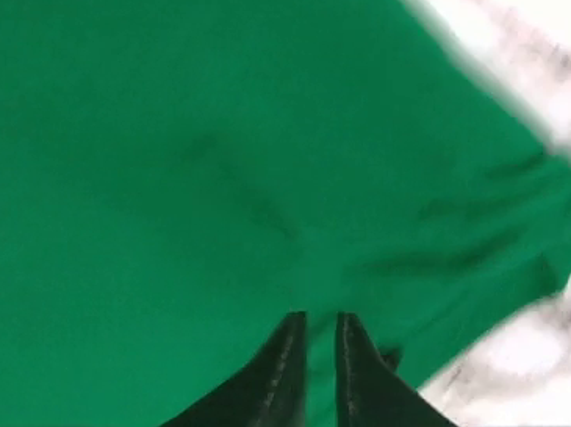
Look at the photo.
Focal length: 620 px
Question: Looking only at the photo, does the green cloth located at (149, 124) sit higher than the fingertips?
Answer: Yep

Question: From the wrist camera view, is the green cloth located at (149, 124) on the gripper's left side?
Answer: Yep

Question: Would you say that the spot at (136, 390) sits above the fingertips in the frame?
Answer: Nope

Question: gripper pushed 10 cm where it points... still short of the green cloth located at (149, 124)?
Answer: Nope

